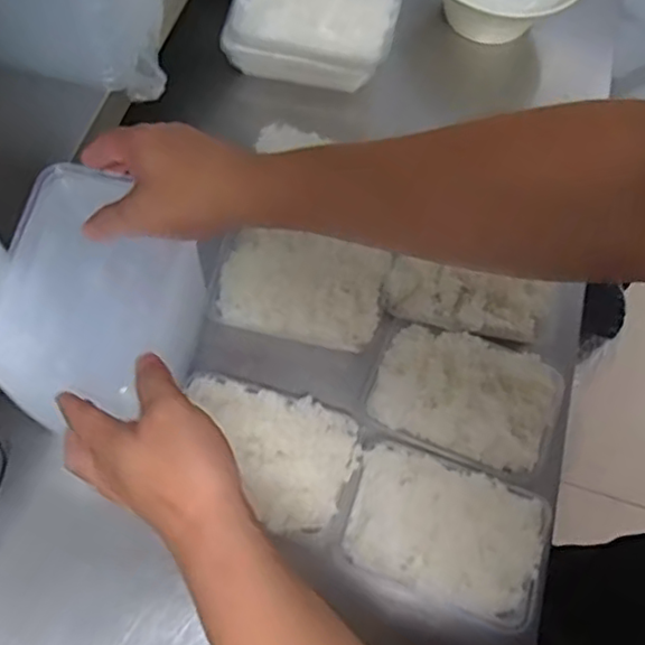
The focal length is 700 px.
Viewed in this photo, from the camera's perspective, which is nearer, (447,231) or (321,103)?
(447,231)

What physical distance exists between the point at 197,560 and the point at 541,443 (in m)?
0.38

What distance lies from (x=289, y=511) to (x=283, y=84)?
0.49m

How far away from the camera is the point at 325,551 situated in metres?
0.58

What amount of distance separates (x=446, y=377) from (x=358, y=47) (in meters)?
0.35

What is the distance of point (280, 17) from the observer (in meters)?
0.70

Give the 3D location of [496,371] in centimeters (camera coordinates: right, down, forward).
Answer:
(15.7, 4.3, 64.1)

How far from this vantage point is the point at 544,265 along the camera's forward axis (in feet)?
1.23

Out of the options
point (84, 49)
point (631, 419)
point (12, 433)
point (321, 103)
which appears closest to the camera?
point (84, 49)

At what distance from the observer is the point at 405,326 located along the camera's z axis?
2.157 ft

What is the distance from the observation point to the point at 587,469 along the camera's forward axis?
1408 mm

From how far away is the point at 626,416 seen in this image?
1376 mm

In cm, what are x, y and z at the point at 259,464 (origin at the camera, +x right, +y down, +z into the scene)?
(-5.3, 11.7, 59.4)

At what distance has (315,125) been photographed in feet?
2.82

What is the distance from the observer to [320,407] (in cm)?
62.1

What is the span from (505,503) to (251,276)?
30.0 cm

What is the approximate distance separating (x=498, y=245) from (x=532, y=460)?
0.30m

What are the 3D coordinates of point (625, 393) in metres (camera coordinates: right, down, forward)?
(0.581, 0.134, 1.366)

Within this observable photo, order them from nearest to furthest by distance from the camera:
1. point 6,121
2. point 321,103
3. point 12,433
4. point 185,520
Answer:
1. point 185,520
2. point 12,433
3. point 6,121
4. point 321,103

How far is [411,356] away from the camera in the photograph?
644 mm

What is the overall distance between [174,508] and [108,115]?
0.58 meters

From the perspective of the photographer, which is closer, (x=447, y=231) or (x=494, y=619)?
(x=447, y=231)
